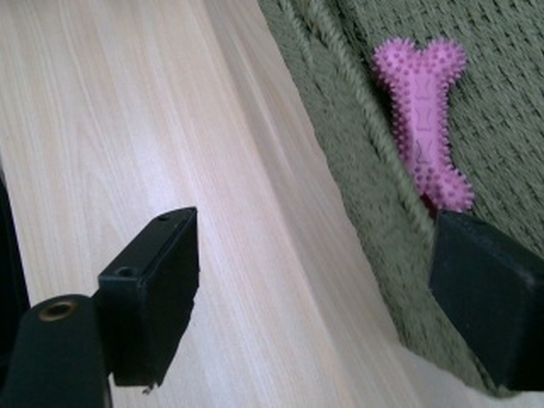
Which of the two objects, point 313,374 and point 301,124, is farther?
point 301,124

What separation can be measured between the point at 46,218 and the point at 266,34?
0.218 m

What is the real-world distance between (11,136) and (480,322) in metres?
0.350

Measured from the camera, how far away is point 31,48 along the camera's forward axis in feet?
1.051

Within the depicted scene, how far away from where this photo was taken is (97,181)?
280mm

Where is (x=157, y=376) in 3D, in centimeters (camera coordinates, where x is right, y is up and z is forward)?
(-2.3, -3.5, 7.5)

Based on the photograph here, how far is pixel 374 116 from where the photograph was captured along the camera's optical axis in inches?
6.58

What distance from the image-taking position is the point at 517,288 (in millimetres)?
68

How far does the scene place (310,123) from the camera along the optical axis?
26.5 centimetres

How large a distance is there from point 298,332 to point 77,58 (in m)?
0.282

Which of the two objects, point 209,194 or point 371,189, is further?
point 209,194

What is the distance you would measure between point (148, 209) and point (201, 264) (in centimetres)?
5.7

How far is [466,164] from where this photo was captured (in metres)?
0.238

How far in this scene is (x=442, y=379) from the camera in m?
0.214

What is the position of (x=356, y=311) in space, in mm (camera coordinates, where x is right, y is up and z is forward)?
(53, -68, 231)

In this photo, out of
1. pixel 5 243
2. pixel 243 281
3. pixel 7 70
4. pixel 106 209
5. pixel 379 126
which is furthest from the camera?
pixel 5 243

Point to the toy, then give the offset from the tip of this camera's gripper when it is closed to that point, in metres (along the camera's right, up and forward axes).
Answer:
(429, 119), offset (0.083, 0.057, 0.106)

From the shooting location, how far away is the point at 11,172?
0.294 m
